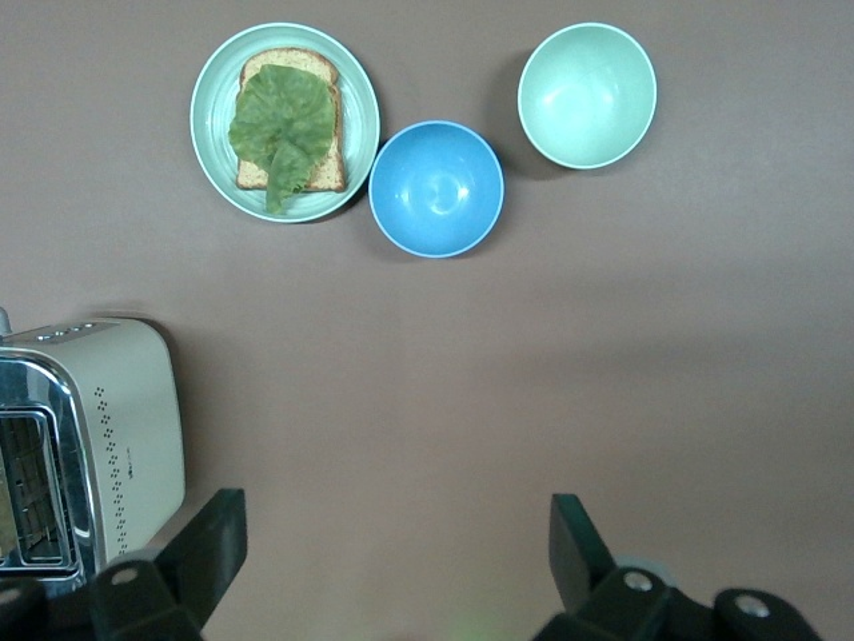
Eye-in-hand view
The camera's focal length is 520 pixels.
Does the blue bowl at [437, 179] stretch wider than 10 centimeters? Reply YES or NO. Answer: YES
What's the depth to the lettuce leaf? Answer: 53.0 centimeters
